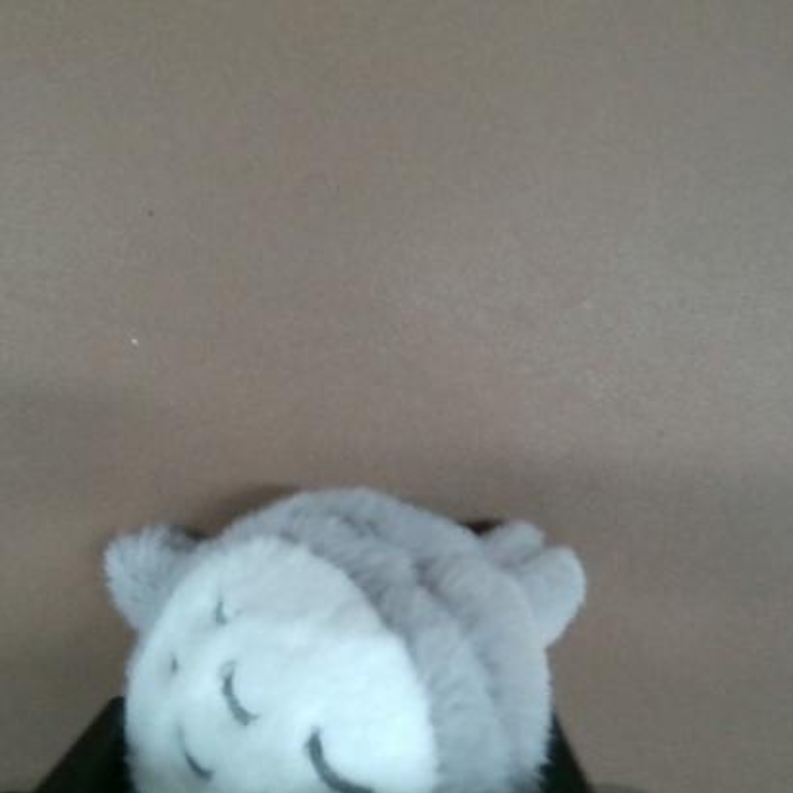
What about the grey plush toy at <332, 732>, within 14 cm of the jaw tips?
Yes.
